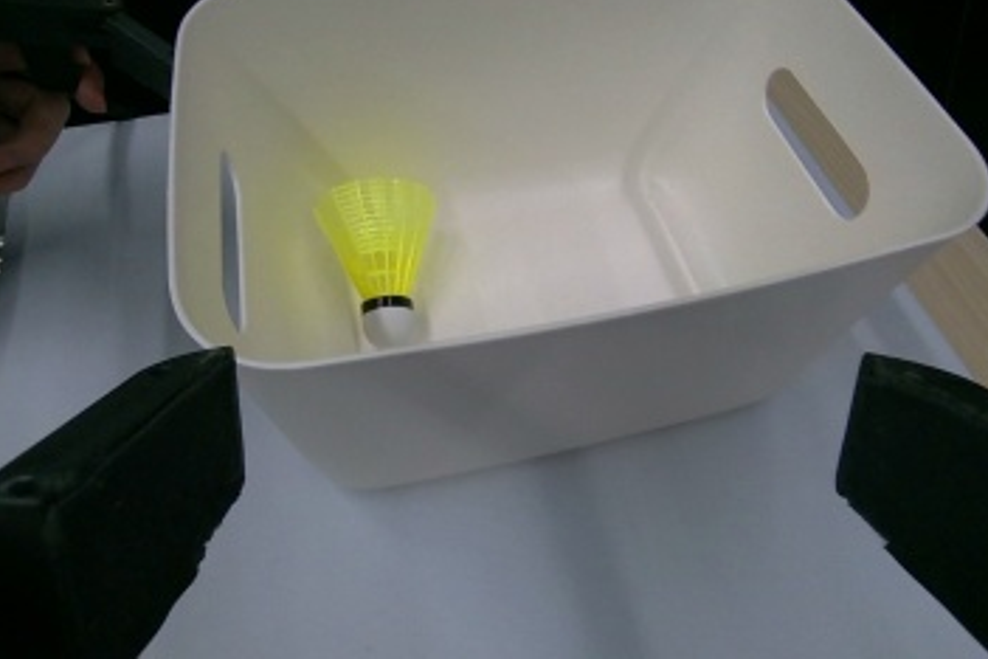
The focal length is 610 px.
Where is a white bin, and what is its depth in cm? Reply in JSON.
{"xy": [699, 170], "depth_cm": 35.4}
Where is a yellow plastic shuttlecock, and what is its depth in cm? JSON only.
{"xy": [375, 212], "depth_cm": 30.8}
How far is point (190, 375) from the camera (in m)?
0.076
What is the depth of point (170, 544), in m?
0.071
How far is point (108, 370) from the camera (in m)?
0.317
